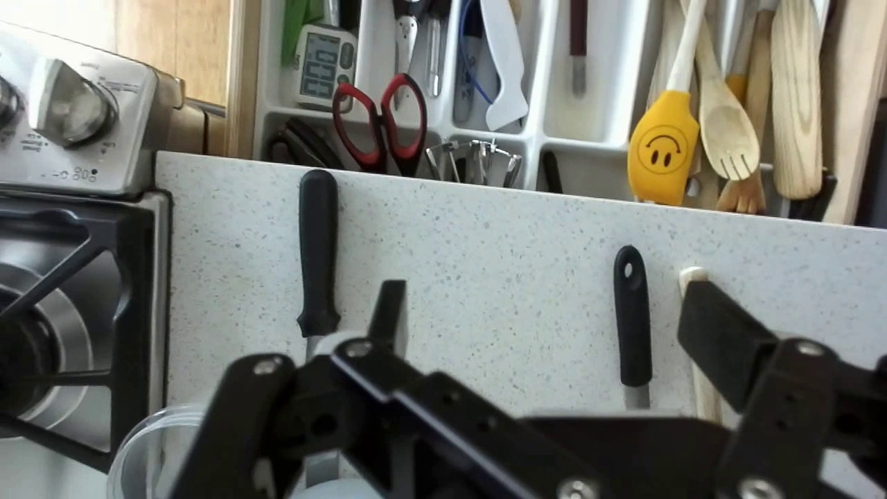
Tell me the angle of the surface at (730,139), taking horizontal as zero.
Approximately 14°
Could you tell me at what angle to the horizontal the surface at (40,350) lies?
Approximately 79°
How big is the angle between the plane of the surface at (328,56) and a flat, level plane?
Approximately 3°
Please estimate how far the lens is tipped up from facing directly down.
Approximately 8°
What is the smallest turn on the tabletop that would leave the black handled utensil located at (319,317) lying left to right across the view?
Approximately 89°
